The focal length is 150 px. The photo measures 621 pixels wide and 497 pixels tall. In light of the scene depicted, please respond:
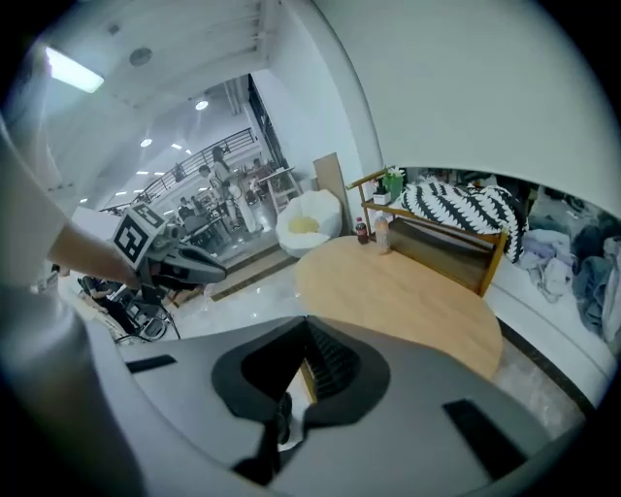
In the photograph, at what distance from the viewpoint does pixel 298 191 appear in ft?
7.26

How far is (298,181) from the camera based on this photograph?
2.43 m

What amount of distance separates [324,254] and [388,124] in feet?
3.47

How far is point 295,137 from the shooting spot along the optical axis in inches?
76.38

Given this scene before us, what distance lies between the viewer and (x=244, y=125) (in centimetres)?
329.1

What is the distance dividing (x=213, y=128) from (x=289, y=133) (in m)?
2.91

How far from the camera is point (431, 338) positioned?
31.4 cm

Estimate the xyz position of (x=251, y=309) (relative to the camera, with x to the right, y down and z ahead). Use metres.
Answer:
(-0.561, 0.631, 1.346)

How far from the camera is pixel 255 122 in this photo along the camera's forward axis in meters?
3.23

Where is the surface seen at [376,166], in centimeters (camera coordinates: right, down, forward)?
(57.4, -66.3, 107.6)

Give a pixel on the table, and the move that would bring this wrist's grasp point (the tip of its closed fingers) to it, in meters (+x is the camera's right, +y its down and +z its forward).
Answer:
[398,290], offset (0.352, 0.119, 0.394)

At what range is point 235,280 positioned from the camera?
1.73 meters

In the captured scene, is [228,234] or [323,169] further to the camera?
[228,234]

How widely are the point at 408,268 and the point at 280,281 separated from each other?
1297mm

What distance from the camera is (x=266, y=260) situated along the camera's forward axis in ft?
6.16

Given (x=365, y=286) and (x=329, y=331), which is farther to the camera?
(x=365, y=286)

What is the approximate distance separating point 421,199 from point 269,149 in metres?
4.29

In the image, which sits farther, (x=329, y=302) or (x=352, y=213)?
(x=352, y=213)
